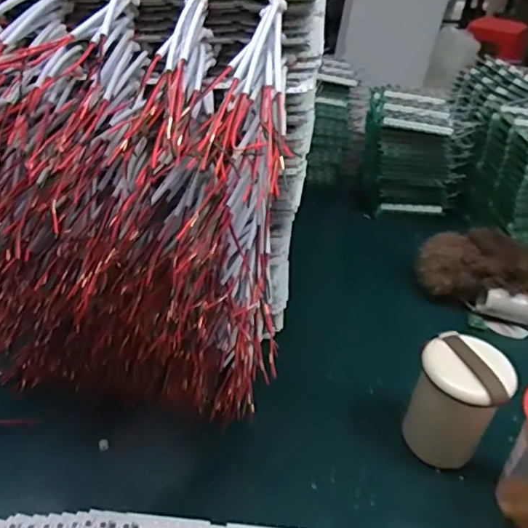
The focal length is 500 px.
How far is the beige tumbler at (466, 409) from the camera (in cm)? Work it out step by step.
Endpoints: (488, 343), (413, 455)
True size: about 13.5 cm
Size in the image = sqrt((488 - 413)^2 + (455 - 343)^2) = 135 px
Depth = focal length * true size / size in the image = 500 * 13.5 / 135 = 50.0 cm
